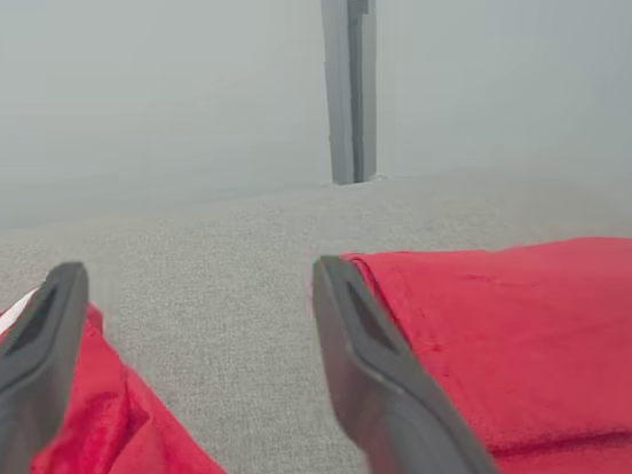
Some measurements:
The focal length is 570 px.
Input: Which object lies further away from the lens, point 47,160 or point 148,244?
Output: Comparing point 148,244 and point 47,160, the more distant object is point 47,160.
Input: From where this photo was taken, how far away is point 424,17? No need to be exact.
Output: As far as I can tell, point 424,17 is 31 in from the camera.
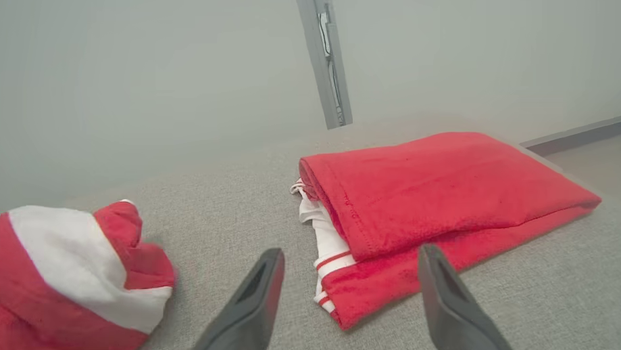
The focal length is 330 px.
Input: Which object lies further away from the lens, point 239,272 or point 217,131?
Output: Comparing point 217,131 and point 239,272, the more distant object is point 217,131.
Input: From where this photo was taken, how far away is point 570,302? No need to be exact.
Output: As far as I can tell, point 570,302 is 7 in from the camera.
